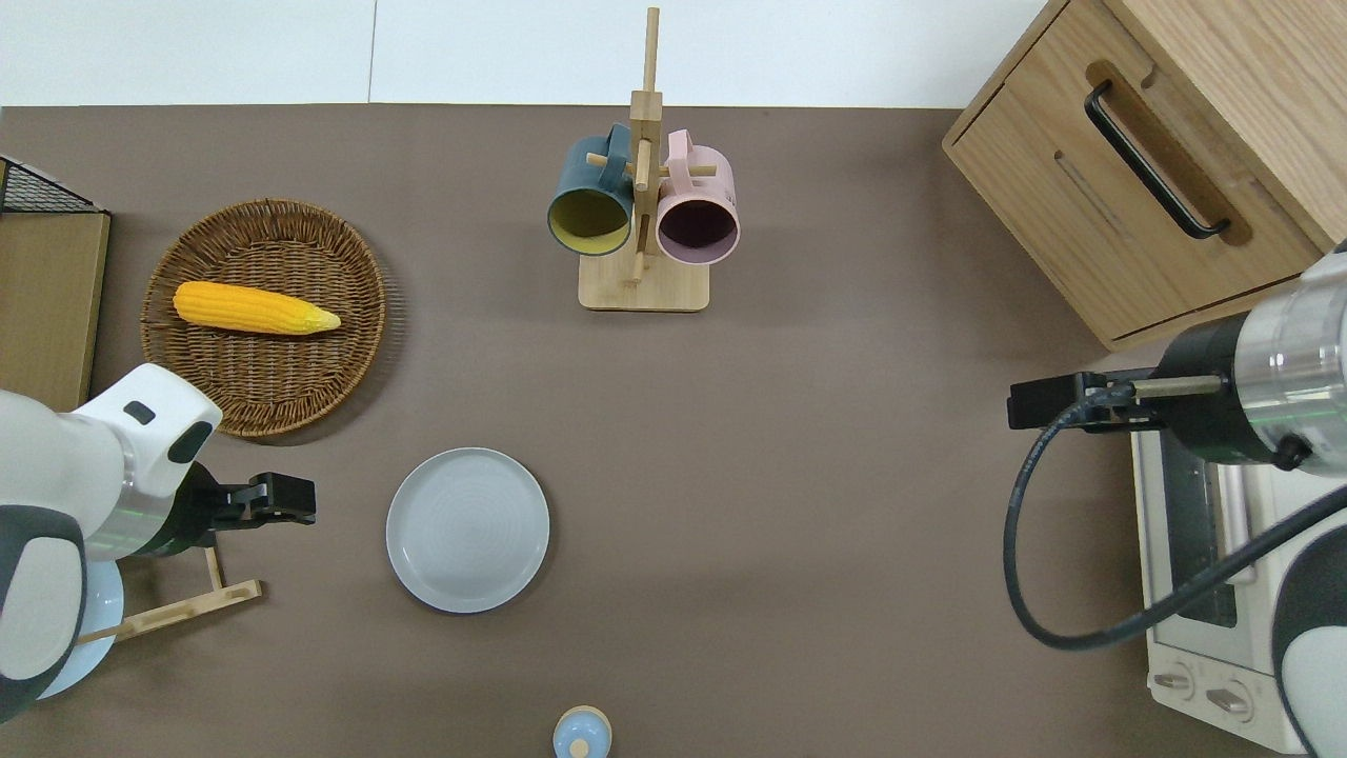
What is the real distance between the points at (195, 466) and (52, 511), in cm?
14.1
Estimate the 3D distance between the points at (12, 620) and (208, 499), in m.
0.179
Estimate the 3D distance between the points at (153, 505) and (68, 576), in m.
0.087
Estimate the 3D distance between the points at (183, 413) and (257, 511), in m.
0.141
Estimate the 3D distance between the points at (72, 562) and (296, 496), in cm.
19.7
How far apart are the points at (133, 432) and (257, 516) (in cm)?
14.5
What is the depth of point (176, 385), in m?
0.485
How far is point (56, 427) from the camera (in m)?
0.402
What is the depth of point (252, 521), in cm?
57.8
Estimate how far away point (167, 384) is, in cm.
48.4
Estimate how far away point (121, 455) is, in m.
0.445
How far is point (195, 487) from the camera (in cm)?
51.4
